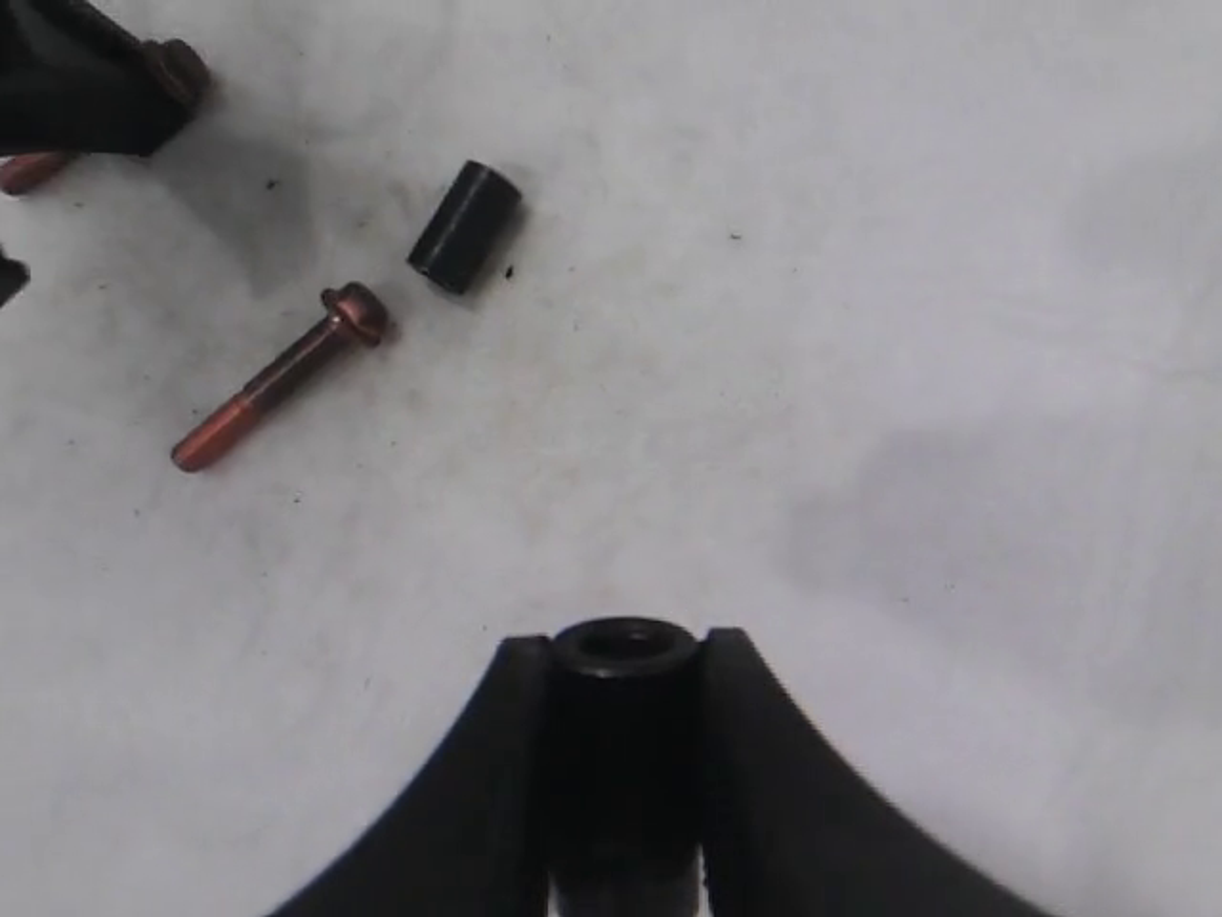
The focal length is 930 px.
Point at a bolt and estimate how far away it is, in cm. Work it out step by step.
Position in the image: (358, 319)
Endpoints: (198, 470), (374, 295)
Apparent size = sqrt((374 - 198)^2 + (470 - 295)^2) = 248 px
True size ≈ 7.0 cm
Depth = focal length * true size / apparent size = 930 * 7.0 / 248 = 26.2 cm
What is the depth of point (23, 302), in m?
0.28
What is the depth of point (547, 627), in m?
0.25
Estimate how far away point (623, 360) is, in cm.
25.1
